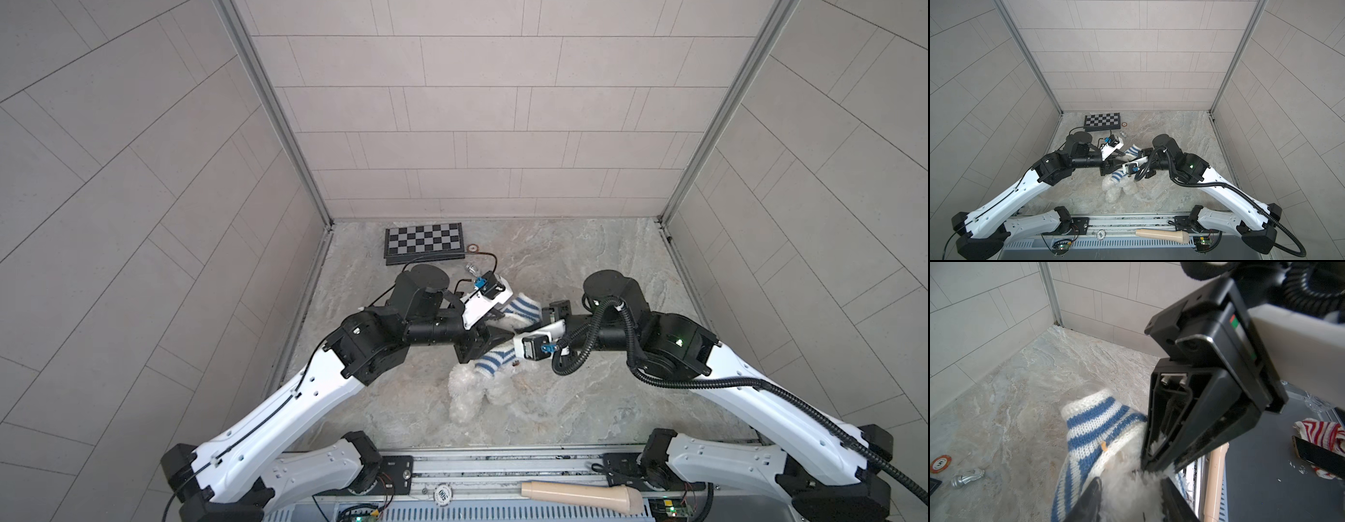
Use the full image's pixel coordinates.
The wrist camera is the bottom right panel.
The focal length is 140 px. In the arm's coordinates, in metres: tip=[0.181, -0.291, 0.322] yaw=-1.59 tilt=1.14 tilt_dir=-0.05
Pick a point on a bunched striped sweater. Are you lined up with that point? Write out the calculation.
Bunched striped sweater: at (1091, 424)
Spot straight below the gripper: (1129, 484)
Offset right in the picture ≈ -0.029 m
Offset up in the picture ≈ 0.035 m
Picture right, in the arm's axes = (cos(yaw), sin(yaw)) = (cos(-1.59), sin(-1.59)) = (-0.019, -1.000)
Picture up, in the arm's axes = (-sin(yaw), cos(yaw)) = (1.000, -0.019)
Move = offset right * picture right + offset up * picture up = -0.029 * (-0.019, -1.000) + 0.035 * (1.000, -0.019) = (0.036, 0.028) m
Target = tip + move = (0.181, -0.291) + (0.036, 0.028) = (0.217, -0.263) m
Length of the move = sqrt(0.036^2 + 0.028^2) = 0.046 m
Lined up (within 0.02 m)? 0.046 >= 0.02, so no
